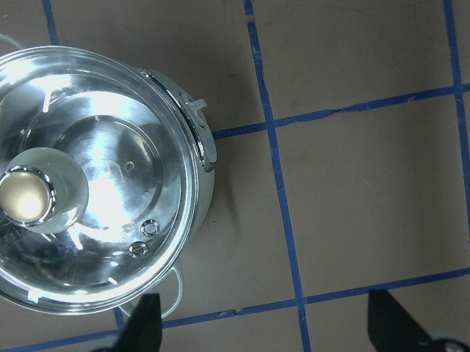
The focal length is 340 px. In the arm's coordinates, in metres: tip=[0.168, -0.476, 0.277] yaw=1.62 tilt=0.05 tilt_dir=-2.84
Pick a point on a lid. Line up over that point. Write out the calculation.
Lid: at (76, 102)
Where the gripper would land: (249, 208)
Gap right in the image ~ -0.176 m
Gap up in the image ~ 0.125 m
Image right, in the arm's axes = (cos(yaw), sin(yaw)) = (cos(1.62), sin(1.62)) = (-0.049, 0.999)
Image up, in the arm's axes = (-sin(yaw), cos(yaw)) = (-0.999, -0.049)
Move = gap right * image right + gap up * image up = -0.176 * (-0.049, 0.999) + 0.125 * (-0.999, -0.049) = (-0.116, -0.182) m
Target = tip + move = (0.168, -0.476) + (-0.116, -0.182) = (0.052, -0.658) m
Distance to move = sqrt((-0.116)**2 + (-0.182)**2) = 0.216 m
Lined up before the move (within 0.02 m)? 0.216 >= 0.02, so no
